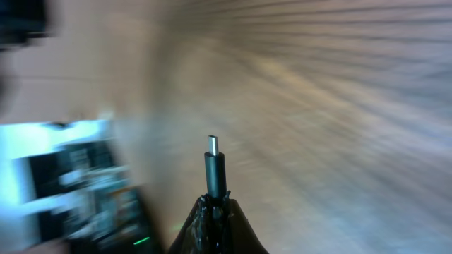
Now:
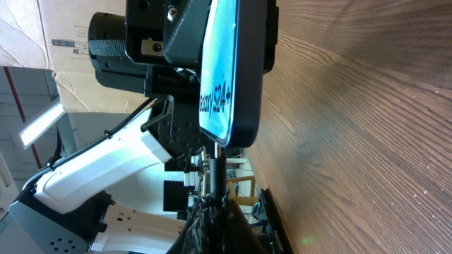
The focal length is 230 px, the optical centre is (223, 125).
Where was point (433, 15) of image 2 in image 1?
out of view
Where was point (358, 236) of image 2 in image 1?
hidden
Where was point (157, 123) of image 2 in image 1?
moved
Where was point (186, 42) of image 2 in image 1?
moved
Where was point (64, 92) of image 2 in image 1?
out of view
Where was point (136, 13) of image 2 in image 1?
moved
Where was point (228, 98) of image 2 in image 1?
moved
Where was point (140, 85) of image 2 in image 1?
out of view
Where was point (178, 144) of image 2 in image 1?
moved
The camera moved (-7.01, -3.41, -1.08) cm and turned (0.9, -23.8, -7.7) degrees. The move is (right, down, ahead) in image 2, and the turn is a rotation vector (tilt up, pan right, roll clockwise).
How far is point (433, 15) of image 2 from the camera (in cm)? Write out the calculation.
Match in image 1: out of view, so can't triangulate
Depth ≈ 20.0 cm
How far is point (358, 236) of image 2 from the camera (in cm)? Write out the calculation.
Match in image 1: hidden, so can't triangulate
Depth ≈ 27.7 cm
